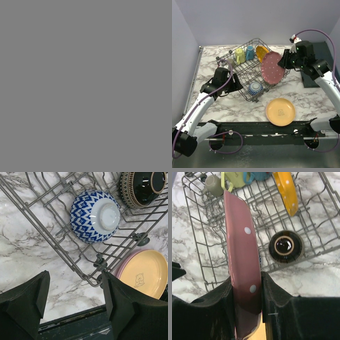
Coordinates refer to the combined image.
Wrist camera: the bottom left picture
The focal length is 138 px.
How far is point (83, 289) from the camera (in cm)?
35.5
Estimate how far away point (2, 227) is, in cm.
24.4
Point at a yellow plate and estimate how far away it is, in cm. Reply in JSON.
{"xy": [143, 273], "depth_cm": 42.9}
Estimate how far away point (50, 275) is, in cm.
30.6
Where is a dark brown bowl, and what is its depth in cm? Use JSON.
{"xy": [143, 187], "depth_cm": 29.0}
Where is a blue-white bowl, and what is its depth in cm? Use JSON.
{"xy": [94, 216], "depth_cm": 25.2}
